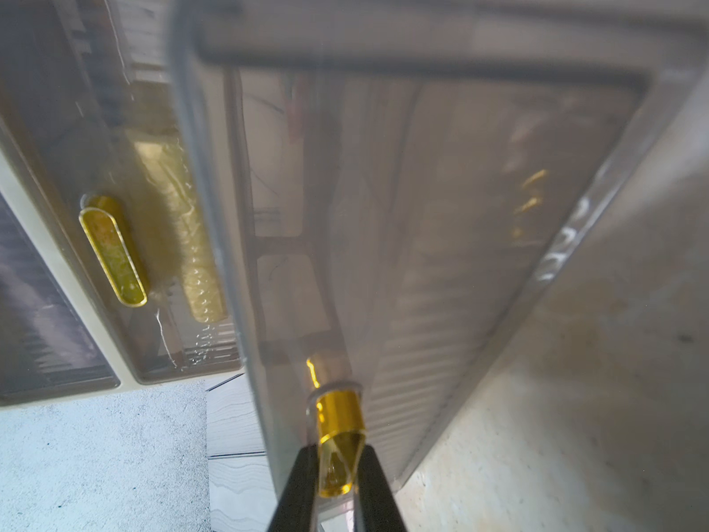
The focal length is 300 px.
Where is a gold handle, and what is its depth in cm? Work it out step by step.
Pixel: (101, 218)
Opposite edges: (92, 197), (143, 304)
Apparent span = sqrt((143 - 92)^2 + (304 - 197)^2) = 119 px
Real span: about 5.5 cm
Distance from the camera = focal length * real span / apparent span = 300 * 5.5 / 119 = 13.9 cm
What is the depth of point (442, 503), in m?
0.13
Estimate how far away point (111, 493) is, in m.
0.56
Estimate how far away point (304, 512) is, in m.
0.07
